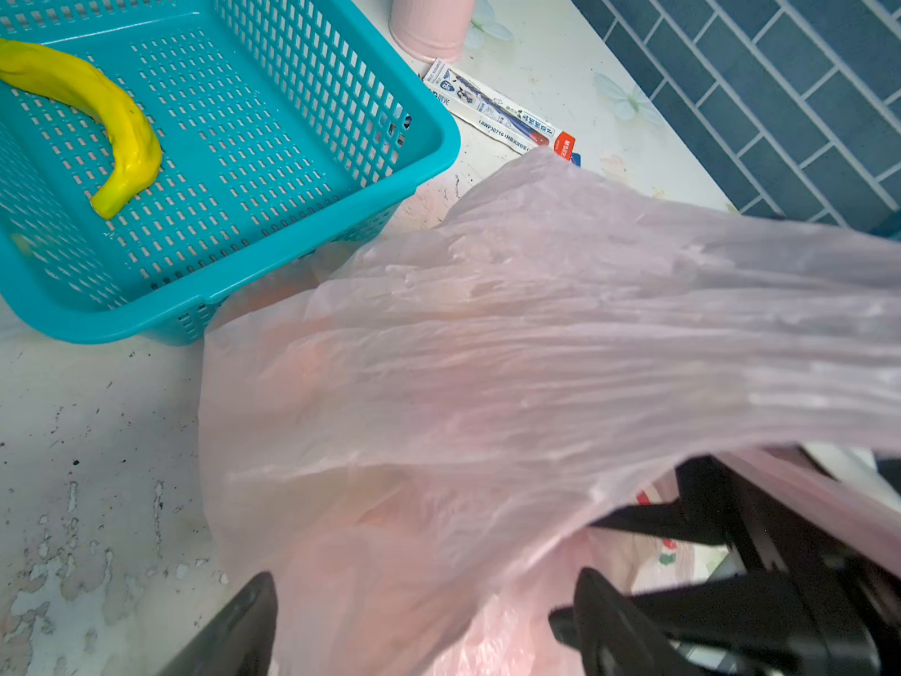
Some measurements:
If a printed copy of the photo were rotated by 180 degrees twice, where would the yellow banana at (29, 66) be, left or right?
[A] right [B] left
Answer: [B] left
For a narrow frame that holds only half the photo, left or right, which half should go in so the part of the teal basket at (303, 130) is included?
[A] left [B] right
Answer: [A] left
